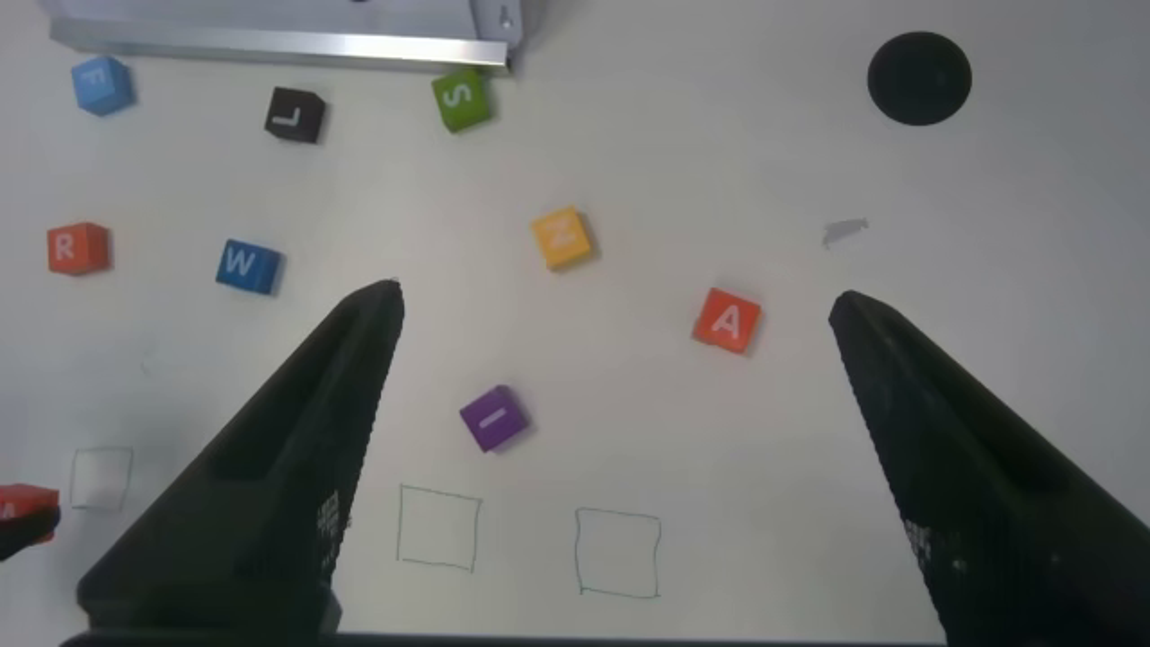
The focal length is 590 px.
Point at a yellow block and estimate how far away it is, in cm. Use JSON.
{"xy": [561, 234], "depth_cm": 34.9}
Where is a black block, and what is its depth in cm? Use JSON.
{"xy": [297, 106], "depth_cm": 37.6}
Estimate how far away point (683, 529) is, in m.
0.341
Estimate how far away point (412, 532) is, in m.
0.359
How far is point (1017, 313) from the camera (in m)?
0.332
